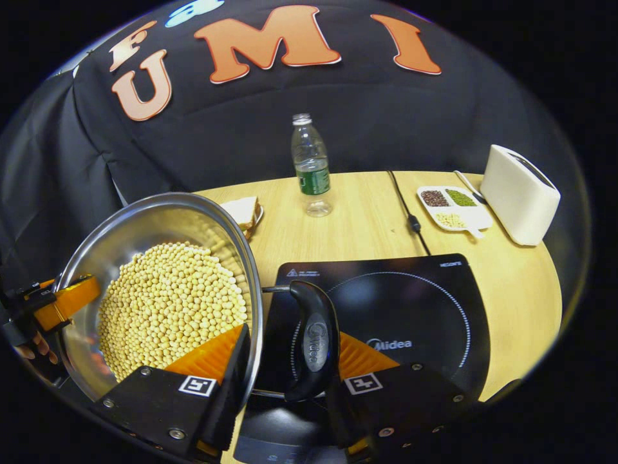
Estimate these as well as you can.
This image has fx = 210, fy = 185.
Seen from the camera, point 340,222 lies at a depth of 31 centimetres.
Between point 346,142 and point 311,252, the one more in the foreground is point 311,252.
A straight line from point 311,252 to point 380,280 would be 11 centimetres long.
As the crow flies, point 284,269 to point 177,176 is 65 centimetres.
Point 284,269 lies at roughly 21 centimetres from the camera.
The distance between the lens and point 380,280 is 19 centimetres.
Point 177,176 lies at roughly 62 centimetres from the camera.
